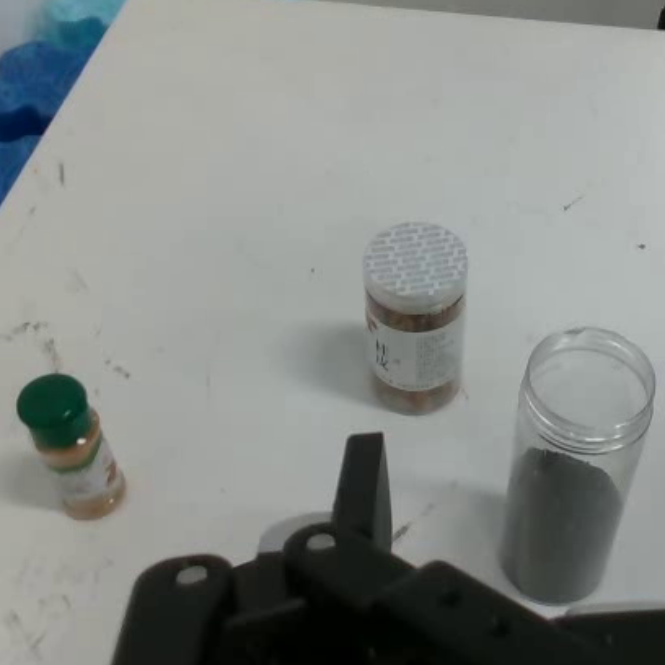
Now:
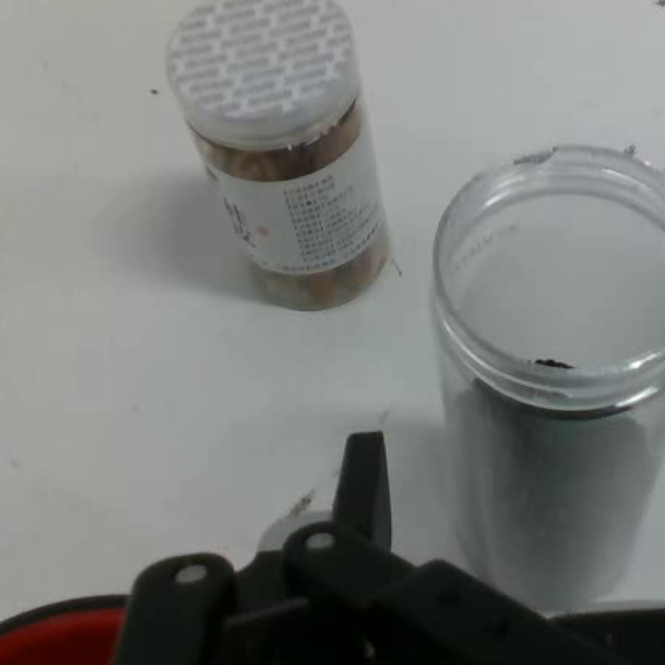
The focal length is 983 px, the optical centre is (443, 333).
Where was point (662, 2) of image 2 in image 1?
[642, 246]
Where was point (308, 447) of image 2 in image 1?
[406, 497]
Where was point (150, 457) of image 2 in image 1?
[307, 494]
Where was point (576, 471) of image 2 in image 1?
[582, 489]
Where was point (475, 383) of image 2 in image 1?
[540, 434]
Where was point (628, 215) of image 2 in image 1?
[617, 362]
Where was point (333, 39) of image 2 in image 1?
[457, 258]
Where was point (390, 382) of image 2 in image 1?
[458, 463]
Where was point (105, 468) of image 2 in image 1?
[279, 498]
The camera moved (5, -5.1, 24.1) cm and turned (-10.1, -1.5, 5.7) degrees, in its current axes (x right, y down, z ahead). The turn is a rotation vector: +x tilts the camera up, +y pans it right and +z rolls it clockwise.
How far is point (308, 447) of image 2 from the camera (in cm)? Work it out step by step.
Match in image 1: (406, 497)
Lens distortion: small
Without the rotation = (406, 497) rotated by (10.1, 1.5, -5.7) degrees = (440, 324)
Parallax in x = 440 - 308 = 132 px
Pixels from centre = 440 - 443 = -3 px
Depth = (focal length × move right - pixels from centre × move ahead) / parallax = (983 × 5 - (-3) × 24.1) / 132 = (4915 - (-72.3)) / 132 = 4987.3 / 132 = 37.8 cm
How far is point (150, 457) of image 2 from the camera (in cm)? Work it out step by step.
Match in image 1: (307, 494)
Lens distortion: small
Without the rotation = (307, 494) rotated by (10.1, 1.5, -5.7) degrees = (343, 331)
Parallax in x = 343 - 150 = 193 px
Pixels from centre = 343 - 443 = -100 px
Depth = (focal length × move right - pixels from centre × move ahead) / parallax = (983 × 5 - (-100) × 24.1) / 193 = (4915 - (-2410)) / 193 = 7325 / 193 = 38.0 cm
